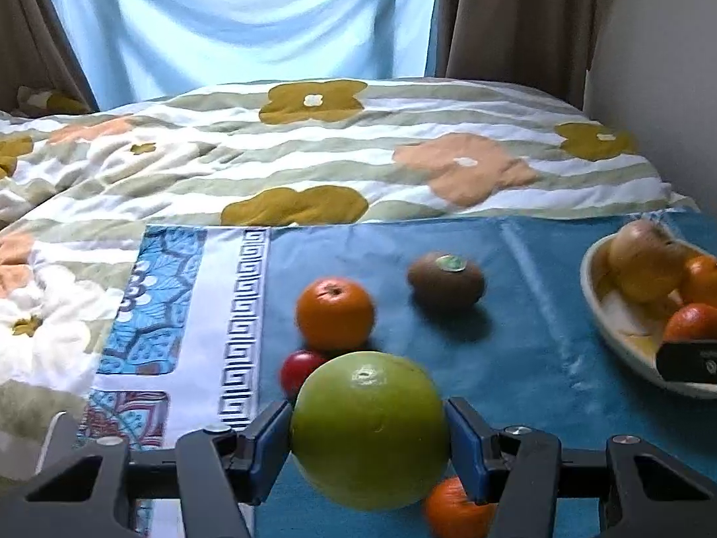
Question: Would the kiwi need a longer hook than the green fruit @ <368, 429> to pull it in to the camera?
Answer: yes

Question: To slide the blue cloth @ <173, 3> away from the centre of the photo, which side of it should I push, left or right?
Answer: right

Question: Suppose the red tomato @ <298, 360> is to be moved into the kiwi's column of the photo. Is the needed shift toward the left?
Answer: no

Question: If the image were rotated 180 degrees, which side would the blue cloth @ <173, 3> be on, left or right?
Answer: right

Question: If someone behind the camera can't find the kiwi, should I say check to the left or right of the red tomato @ <298, 360>?
Answer: right

